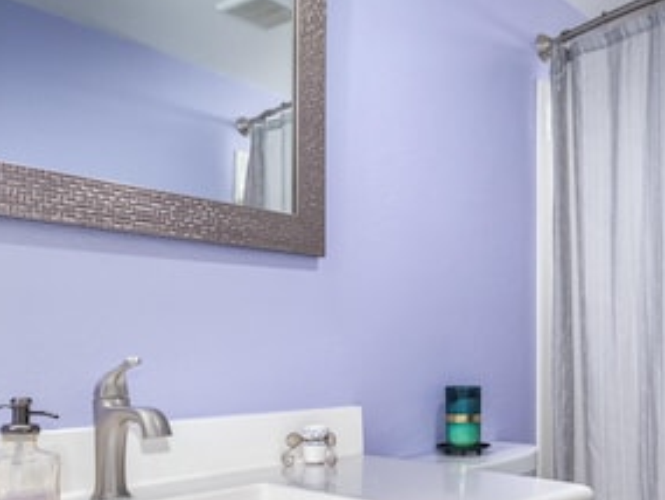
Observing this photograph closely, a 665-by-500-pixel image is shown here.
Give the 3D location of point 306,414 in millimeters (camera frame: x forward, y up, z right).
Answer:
(1387, -332, -49)

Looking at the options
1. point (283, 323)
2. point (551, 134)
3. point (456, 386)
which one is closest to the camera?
point (283, 323)

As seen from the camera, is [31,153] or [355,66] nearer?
[31,153]

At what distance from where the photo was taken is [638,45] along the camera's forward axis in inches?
77.8

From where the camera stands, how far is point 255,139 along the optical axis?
1417 millimetres

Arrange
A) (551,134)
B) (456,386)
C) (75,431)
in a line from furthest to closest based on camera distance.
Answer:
(551,134), (456,386), (75,431)

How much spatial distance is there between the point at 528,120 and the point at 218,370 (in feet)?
4.44

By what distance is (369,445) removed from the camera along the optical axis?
155cm

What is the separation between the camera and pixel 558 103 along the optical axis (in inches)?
84.4

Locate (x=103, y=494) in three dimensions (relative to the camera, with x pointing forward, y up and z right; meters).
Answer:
(1.02, -0.36, -0.33)

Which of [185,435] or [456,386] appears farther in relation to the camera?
[456,386]

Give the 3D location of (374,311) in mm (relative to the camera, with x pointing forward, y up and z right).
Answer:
(1612, -146, 99)

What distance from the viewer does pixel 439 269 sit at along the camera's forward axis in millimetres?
1805

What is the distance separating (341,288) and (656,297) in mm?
900

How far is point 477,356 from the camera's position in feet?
6.22

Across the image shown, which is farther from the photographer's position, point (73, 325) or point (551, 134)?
point (551, 134)

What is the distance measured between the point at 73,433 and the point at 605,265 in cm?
149

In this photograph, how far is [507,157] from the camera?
2.09 meters

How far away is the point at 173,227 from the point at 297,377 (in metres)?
0.39

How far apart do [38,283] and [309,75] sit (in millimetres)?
688

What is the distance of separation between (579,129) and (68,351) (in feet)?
5.14

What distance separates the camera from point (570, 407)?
6.49 feet

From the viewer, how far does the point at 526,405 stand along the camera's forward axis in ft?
6.80
